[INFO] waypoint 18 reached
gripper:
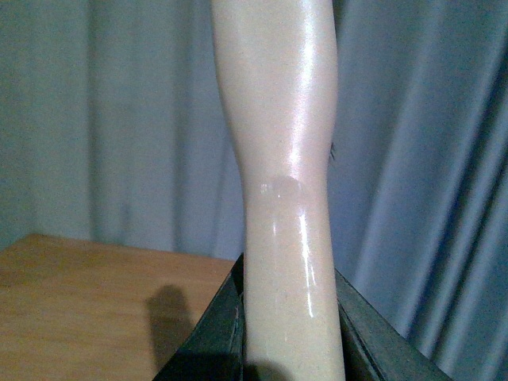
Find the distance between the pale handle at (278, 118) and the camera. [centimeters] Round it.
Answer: Approximately 8 cm.
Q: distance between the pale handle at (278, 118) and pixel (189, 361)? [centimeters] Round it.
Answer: Approximately 6 cm.
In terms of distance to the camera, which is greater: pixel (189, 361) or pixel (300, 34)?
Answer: Pixel (300, 34).
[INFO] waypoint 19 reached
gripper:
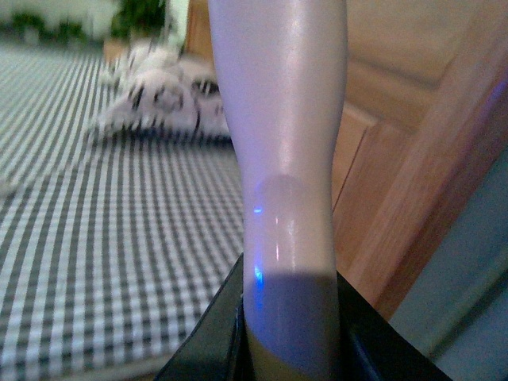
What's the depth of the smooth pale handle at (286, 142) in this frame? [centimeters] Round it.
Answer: Approximately 8 cm.
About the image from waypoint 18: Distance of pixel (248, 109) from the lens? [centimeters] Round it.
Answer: Approximately 9 cm.
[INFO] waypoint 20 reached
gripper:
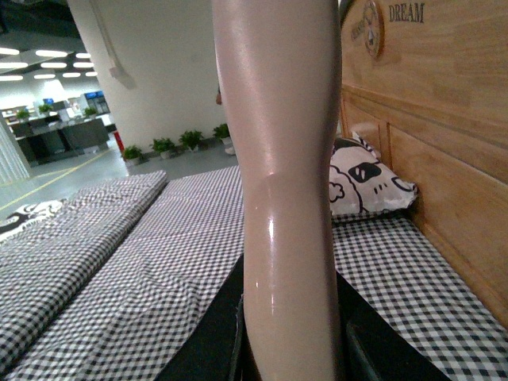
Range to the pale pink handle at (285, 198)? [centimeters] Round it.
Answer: Approximately 8 cm.
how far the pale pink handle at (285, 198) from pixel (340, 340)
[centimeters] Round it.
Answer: Approximately 3 cm.
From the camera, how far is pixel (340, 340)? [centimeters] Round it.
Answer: Approximately 7 cm.
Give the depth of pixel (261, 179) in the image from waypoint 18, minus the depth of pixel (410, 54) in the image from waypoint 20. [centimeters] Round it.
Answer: -60 cm.
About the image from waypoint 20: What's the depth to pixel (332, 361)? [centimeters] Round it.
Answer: Approximately 7 cm.
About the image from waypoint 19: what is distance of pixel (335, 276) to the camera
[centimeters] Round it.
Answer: Approximately 8 cm.
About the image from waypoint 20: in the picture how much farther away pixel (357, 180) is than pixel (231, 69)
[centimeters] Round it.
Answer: Approximately 74 cm.
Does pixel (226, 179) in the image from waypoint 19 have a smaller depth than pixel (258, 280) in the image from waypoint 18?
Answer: Nope.
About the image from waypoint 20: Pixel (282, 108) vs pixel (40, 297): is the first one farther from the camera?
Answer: Nope.
